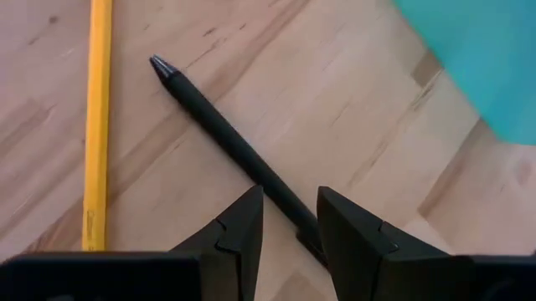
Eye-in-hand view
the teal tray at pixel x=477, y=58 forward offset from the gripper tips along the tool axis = 5.8 centimetres
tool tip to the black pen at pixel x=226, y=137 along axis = 1.8 centimetres
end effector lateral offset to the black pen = 2.9 centimetres to the left
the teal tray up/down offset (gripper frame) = 5.4 centimetres up
